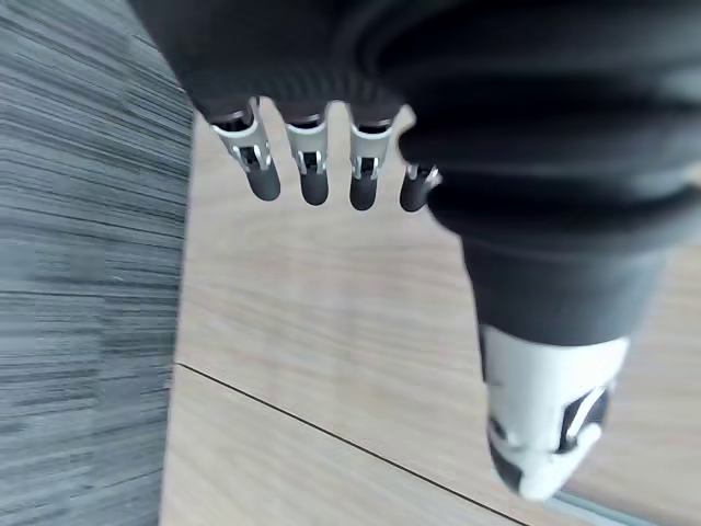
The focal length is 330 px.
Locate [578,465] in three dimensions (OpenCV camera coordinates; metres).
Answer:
(0.161, 0.143, 0.243)

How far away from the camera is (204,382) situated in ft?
1.768

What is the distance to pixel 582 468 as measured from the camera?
0.241 metres

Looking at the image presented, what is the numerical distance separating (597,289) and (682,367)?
0.816ft

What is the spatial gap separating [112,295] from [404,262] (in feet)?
1.662

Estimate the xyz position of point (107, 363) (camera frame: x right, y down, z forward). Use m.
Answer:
(-0.419, 0.153, 0.548)

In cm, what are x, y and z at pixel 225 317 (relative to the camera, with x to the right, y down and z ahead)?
(-21.2, 7.2, 52.0)

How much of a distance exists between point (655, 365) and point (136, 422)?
0.724m

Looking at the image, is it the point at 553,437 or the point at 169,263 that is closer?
the point at 553,437

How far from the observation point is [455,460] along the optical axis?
28.9 cm

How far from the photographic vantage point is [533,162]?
5.6cm

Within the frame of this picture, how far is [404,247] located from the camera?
1.114 feet

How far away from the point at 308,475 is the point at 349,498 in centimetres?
6.2

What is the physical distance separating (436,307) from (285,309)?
0.685 feet

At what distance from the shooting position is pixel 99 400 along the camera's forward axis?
54.1 centimetres

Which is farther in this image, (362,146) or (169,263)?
(169,263)

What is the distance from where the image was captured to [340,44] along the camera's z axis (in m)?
0.051

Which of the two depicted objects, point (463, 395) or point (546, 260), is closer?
point (546, 260)

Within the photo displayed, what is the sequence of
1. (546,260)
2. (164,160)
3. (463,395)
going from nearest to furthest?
(546,260)
(463,395)
(164,160)

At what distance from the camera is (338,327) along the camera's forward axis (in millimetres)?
376

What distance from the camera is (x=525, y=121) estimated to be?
5.5 cm

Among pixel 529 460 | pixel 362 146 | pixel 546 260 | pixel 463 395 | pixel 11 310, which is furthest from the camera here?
pixel 11 310
